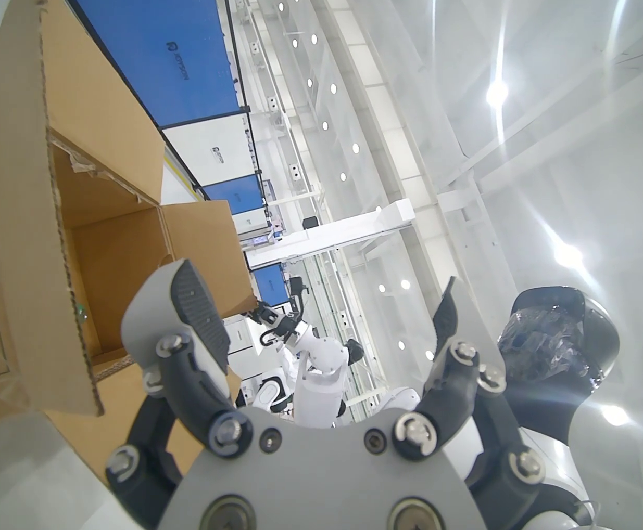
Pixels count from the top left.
**How much distance separates the camera from the spot at (471, 101)?
A. 364.8 cm B. 613.9 cm**
A

**between the spot at (134, 409) and the spot at (541, 356) which is further from camera
A. the spot at (541, 356) B. the spot at (134, 409)**
A

**Under 350 cm from the camera, the spot at (294, 60)?
A. No B. Yes**
A

**Figure out whether the spot at (502, 124) or the spot at (135, 345) is nearer the camera.
A. the spot at (502, 124) B. the spot at (135, 345)**
B

**distance camera the spot at (180, 380)
A. 7.1 cm B. 10.0 cm C. 14.0 cm D. 5.1 cm**
A

